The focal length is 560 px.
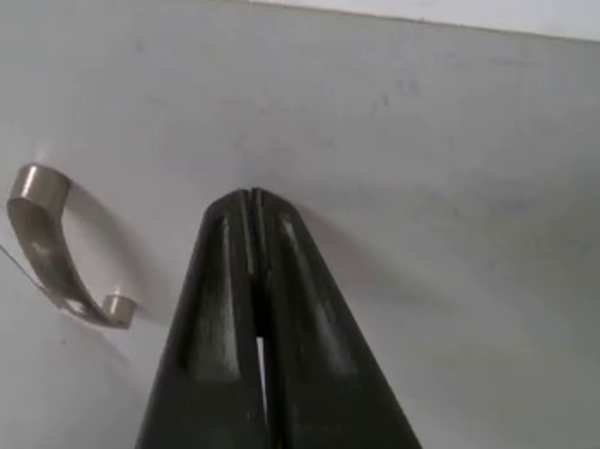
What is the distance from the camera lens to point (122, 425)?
2.656 feet

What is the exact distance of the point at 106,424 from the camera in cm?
80.7

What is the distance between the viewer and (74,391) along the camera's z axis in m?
0.82

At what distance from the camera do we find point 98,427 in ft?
2.64

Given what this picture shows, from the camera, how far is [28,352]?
0.84 m

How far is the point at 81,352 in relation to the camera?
836mm

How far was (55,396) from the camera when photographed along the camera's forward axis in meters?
0.82
